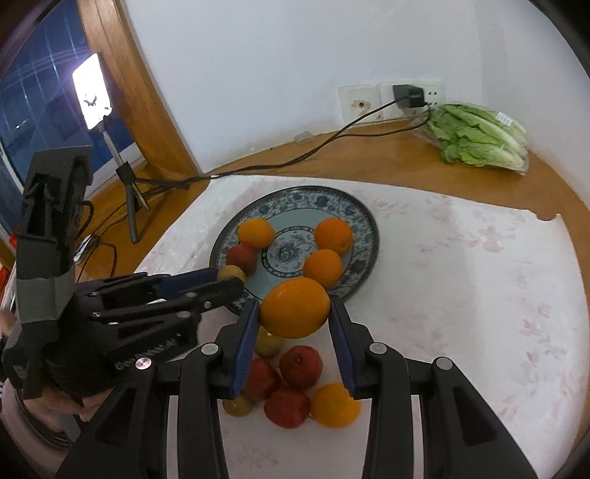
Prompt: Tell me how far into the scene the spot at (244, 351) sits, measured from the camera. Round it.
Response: The distance from the camera to the spot at (244, 351) is 8 cm.

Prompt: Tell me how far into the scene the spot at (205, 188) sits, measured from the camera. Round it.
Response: The distance from the camera to the spot at (205, 188) is 41 cm.

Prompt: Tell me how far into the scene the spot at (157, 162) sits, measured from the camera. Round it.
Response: The distance from the camera to the spot at (157, 162) is 40 cm.

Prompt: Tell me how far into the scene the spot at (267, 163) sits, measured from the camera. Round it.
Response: The distance from the camera to the spot at (267, 163) is 40 cm.

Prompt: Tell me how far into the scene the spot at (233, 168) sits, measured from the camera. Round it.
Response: The distance from the camera to the spot at (233, 168) is 43 cm.

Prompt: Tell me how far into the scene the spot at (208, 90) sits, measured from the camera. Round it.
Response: The distance from the camera to the spot at (208, 90) is 33 cm.

